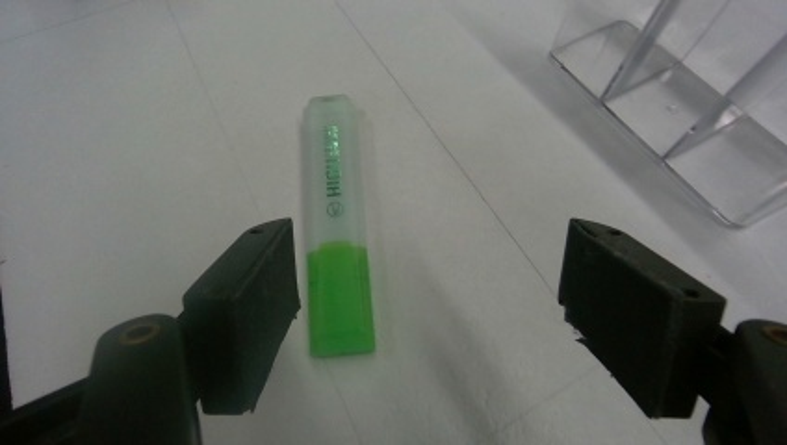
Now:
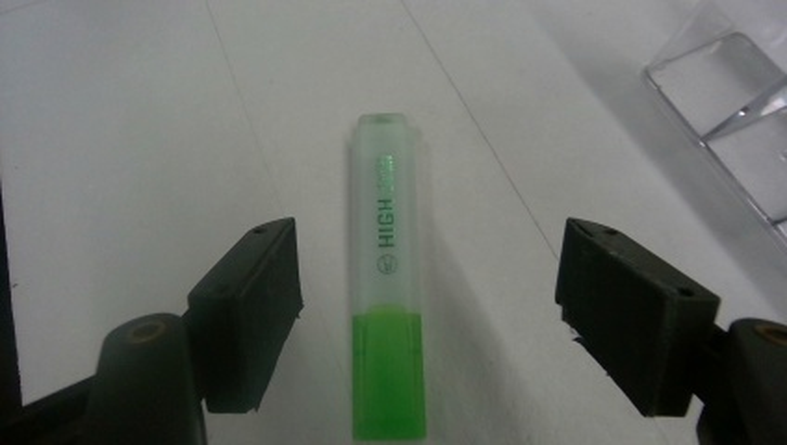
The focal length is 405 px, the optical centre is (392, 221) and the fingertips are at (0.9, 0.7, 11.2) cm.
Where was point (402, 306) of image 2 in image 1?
[349, 241]
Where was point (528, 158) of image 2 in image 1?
[456, 125]
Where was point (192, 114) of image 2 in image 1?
[165, 112]
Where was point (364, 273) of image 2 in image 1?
[316, 219]
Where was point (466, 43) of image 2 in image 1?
[400, 41]
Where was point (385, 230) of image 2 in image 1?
[332, 183]
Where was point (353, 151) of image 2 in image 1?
[304, 127]
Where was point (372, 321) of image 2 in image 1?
[322, 256]
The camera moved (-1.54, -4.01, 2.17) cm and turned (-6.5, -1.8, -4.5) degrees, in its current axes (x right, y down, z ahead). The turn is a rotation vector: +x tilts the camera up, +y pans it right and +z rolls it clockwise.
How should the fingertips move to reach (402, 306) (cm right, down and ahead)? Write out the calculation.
Match in image 1: (349, 241)
Lens distortion: small
Corrected for the turn = (349, 241) rotated by (6.5, 1.8, 4.5) degrees = (362, 192)
Parallax in y = 192 - 306 = -114 px
Pixels from centre = 192 - 221 = -29 px
Depth = (focal length * move down - pixels from centre * move ahead) / parallax = (405 * (-4.01) - (-29) * 2.17) / (-114) = (-1624.05 - (-62.93)) / (-114) = -1561.12 / (-114) = 13.7 cm
Right of the camera = (x - centre x) * depth / focal length = (402 - 392) * 13.7 / 405 = 0.3 cm
Down from the camera = (y - centre y) * depth / focal length = (306 - 221) * 13.7 / 405 = 2.9 cm
Offset = (right, down, depth) - fingertips = (0.3, 2.9, 13.7) - (0.9, 0.7, 11.2) = (-0.6, 2.2, 2.5) cm
Between the fingers? no
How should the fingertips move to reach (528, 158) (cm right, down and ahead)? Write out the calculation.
Match in image 1: (456, 125)
Lens distortion: small
Corrected for the turn = (456, 125) rotated by (6.5, 1.8, 4.5) degrees = (481, 80)
Parallax in y = 80 - 158 = -78 px
Pixels from centre = 80 - 221 = -141 px
Depth = (focal length * move down - pixels from centre * move ahead) / parallax = (405 * (-4.01) - (-141) * 2.17) / (-78) = (-1624.05 - (-305.97)) / (-78) = -1318.08 / (-78) = 16.9 cm
Right of the camera = (x - centre x) * depth / focal length = (528 - 392) * 16.9 / 405 = 5.7 cm
Down from the camera = (y - centre y) * depth / focal length = (158 - 221) * 16.9 / 405 = -2.6 cm
Offset = (right, down, depth) - fingertips = (5.7, -2.6, 16.9) - (0.9, 0.7, 11.2) = (4.8, -3.3, 5.7) cm
Between the fingers? no
